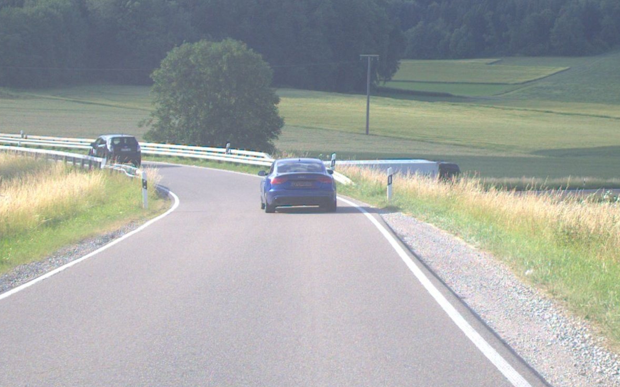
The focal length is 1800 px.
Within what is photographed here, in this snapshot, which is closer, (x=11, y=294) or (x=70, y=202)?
(x=11, y=294)

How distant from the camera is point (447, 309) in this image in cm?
1878

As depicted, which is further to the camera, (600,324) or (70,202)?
(70,202)

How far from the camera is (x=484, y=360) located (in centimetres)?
1415

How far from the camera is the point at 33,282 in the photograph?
23.7 meters

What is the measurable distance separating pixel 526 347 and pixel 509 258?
12496 millimetres

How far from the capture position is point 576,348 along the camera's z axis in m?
15.7

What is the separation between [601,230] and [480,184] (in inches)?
705

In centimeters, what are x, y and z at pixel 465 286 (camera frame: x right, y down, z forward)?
(198, 117, 2284)

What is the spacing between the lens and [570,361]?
14727mm

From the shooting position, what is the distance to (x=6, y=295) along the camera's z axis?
833 inches

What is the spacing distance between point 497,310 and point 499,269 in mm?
6586

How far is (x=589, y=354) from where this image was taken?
15.1 m

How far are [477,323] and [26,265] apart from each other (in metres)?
10.3

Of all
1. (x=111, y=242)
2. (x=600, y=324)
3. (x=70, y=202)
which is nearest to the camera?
(x=600, y=324)

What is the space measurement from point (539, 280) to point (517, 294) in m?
2.10

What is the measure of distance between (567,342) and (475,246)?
15652 millimetres

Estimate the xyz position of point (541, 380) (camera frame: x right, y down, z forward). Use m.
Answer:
(1.67, 1.34, 12.96)

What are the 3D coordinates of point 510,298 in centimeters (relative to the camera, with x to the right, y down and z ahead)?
(235, 122, 2103)

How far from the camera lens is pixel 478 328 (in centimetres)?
1672

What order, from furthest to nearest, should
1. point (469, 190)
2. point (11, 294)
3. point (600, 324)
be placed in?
point (469, 190) > point (11, 294) > point (600, 324)

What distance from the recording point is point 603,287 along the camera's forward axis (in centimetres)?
2065
